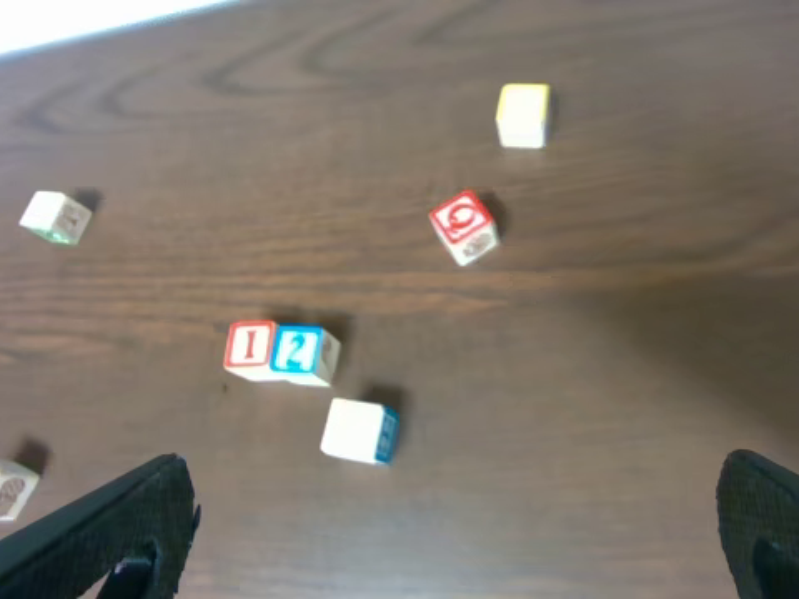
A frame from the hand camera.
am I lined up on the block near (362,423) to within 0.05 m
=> Nope.
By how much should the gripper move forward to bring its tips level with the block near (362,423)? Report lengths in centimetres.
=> 16.9 cm.
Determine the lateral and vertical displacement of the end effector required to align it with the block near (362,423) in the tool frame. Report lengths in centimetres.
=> 4.8 cm left, then 11.5 cm down.
